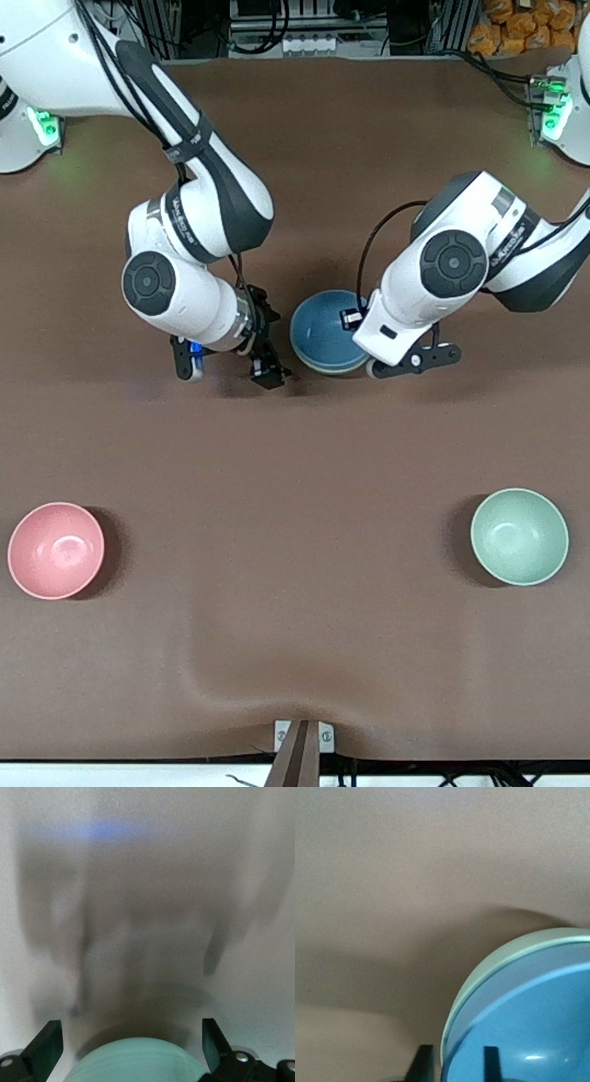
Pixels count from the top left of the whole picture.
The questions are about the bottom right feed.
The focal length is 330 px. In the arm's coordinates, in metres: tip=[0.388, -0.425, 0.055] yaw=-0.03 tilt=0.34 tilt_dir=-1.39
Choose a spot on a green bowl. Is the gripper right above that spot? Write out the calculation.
Green bowl: pixel (543, 940)
Spot straight below the gripper: (457, 1074)
Error right in the image ≈ 0.045 m
Error up in the image ≈ 0.062 m
Image right, in the arm's axes = (cos(yaw), sin(yaw)) = (cos(-0.03), sin(-0.03)) = (1.000, -0.030)
Image up, in the arm's axes = (-sin(yaw), cos(yaw)) = (0.030, 1.000)
Move = error right × image right + error up × image up = 0.045 × (1.000, -0.030) + 0.062 × (0.030, 1.000) = (0.047, 0.061) m
New position = tip + move = (0.388, -0.425) + (0.047, 0.061) = (0.435, -0.364) m
Length of the move = √(0.047² + 0.061²) = 0.077 m
Lined up (within 0.02 m)? 0.077 ≥ 0.02, so no
